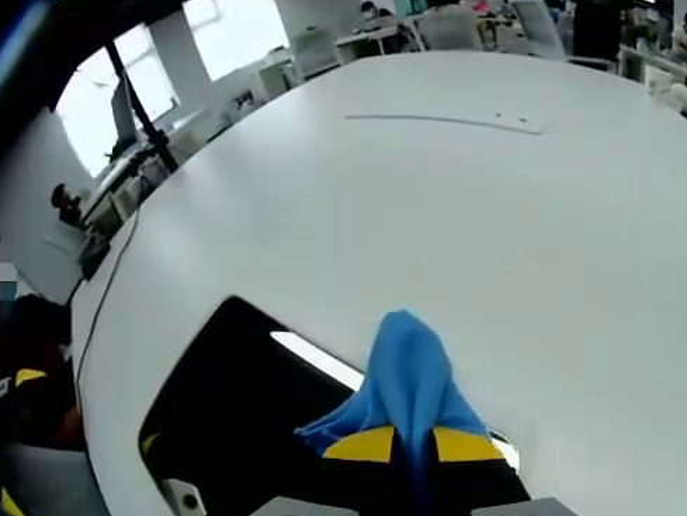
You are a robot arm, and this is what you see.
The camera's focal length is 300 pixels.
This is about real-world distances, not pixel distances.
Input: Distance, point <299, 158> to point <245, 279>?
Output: 19.7 centimetres
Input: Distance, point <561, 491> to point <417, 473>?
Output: 7.2 centimetres
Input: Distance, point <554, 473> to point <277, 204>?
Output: 31.1 centimetres
